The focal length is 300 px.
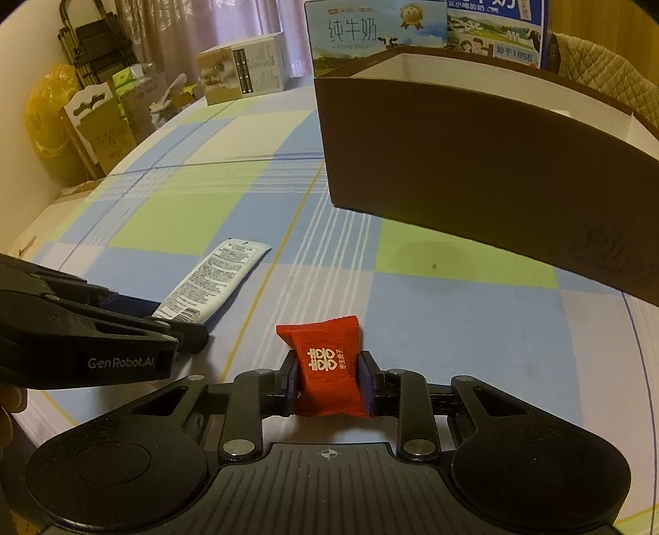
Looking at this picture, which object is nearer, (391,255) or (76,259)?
(391,255)

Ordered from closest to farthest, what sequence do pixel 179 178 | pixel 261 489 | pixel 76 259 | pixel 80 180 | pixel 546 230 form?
pixel 261 489 → pixel 546 230 → pixel 76 259 → pixel 179 178 → pixel 80 180

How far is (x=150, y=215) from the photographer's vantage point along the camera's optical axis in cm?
30.6

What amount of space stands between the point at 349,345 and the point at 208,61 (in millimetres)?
662

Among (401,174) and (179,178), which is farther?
(179,178)

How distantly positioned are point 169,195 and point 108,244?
96 millimetres

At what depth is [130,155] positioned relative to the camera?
0.463 meters

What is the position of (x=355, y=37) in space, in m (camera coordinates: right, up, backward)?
(0.052, 0.471, -0.448)

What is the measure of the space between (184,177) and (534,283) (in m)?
0.401

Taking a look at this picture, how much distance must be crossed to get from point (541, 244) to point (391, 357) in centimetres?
14.6

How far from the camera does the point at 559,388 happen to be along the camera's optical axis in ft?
0.456

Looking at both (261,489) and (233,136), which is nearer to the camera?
(261,489)

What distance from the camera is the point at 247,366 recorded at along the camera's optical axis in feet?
0.576

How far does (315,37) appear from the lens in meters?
0.453

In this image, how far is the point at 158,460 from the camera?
47mm

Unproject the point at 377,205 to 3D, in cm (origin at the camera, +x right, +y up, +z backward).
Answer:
(4.0, 6.5, -24.5)

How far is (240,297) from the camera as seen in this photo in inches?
8.36

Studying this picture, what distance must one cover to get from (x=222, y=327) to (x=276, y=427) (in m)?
0.079

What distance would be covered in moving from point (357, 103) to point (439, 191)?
86 millimetres

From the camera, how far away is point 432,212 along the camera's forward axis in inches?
8.87

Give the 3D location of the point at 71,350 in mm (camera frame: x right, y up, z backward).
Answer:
(-78, -20, -68)

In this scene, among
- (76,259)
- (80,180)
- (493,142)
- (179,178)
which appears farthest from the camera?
(80,180)

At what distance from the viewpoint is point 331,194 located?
0.261m
